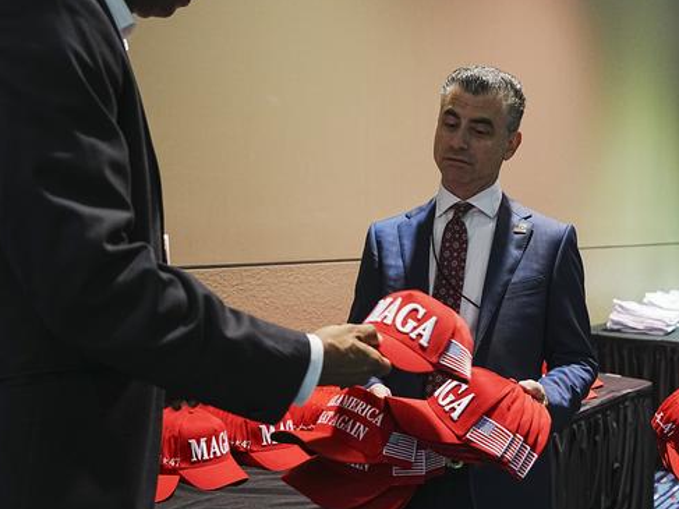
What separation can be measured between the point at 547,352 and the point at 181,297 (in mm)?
986

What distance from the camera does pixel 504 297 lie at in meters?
1.52

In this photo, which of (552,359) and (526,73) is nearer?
(552,359)

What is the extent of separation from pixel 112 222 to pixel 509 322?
0.93m

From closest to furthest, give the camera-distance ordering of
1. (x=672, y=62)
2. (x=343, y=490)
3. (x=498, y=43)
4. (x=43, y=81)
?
(x=43, y=81), (x=343, y=490), (x=498, y=43), (x=672, y=62)

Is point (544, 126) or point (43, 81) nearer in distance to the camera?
point (43, 81)

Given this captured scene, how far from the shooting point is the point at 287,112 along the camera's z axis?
2541 millimetres

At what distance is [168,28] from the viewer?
2182 millimetres

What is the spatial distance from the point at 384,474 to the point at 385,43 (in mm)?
1882

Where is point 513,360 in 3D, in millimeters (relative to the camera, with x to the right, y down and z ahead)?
(330, 201, 1503)

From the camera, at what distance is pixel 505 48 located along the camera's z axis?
363 centimetres

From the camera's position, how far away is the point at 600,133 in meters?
4.49

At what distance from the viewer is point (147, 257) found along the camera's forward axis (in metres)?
0.79

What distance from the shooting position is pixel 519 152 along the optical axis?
12.3 feet

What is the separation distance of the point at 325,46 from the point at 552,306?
4.71ft

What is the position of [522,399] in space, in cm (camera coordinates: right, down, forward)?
(31, 25, 135)

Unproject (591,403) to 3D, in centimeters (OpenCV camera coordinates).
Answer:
(88, 52, 274)

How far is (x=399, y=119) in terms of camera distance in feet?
9.81

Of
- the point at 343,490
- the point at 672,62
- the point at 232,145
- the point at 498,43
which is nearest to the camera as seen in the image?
the point at 343,490

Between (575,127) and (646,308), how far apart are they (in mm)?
1061

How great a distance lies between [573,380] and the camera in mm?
1507

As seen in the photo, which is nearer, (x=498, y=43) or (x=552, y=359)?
(x=552, y=359)

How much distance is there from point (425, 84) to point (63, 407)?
251 centimetres
